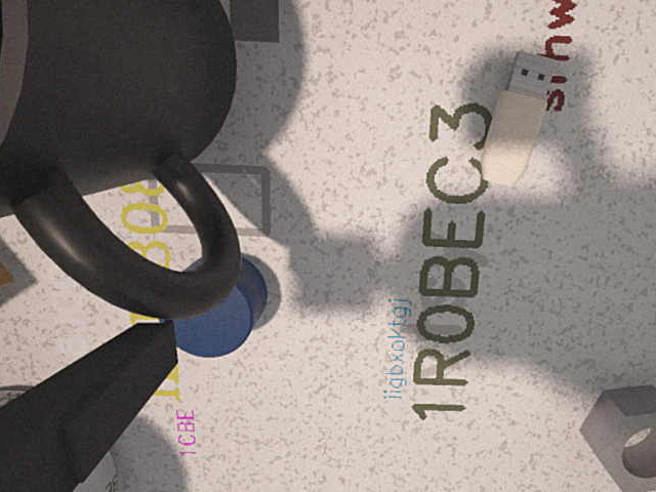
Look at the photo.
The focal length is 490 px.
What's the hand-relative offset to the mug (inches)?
Left by 2.4 inches; up by 1.7 inches; back by 0.0 inches
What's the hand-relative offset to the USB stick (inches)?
Right by 1.2 inches; up by 1.6 inches; forward by 2.6 inches
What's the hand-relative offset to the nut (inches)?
Right by 3.5 inches; down by 3.1 inches; forward by 2.4 inches
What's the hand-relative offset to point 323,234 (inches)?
Left by 1.2 inches; up by 0.1 inches; forward by 2.8 inches
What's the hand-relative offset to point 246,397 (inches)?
Left by 2.4 inches; down by 2.3 inches; forward by 2.6 inches
